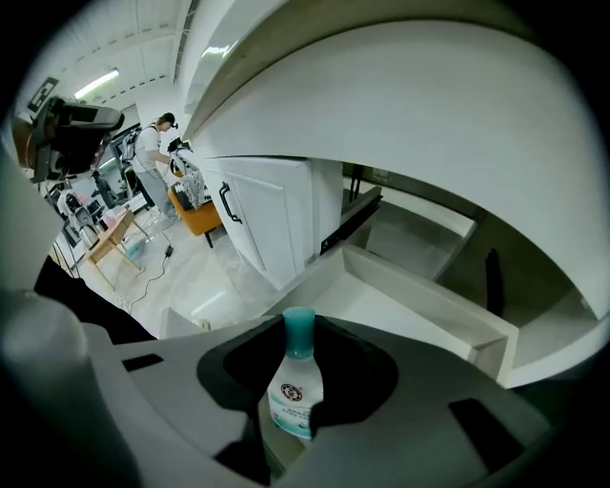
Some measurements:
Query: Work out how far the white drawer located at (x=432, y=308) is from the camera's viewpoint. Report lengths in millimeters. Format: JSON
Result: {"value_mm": 130}
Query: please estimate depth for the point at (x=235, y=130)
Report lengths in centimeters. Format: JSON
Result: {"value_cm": 15.3}
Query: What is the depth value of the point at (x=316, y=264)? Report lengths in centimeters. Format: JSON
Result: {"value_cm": 21.0}
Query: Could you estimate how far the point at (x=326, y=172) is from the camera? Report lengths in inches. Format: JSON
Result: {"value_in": 5.9}
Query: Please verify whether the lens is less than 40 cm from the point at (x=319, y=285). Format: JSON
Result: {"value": true}
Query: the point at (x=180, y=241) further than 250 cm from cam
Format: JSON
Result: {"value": false}
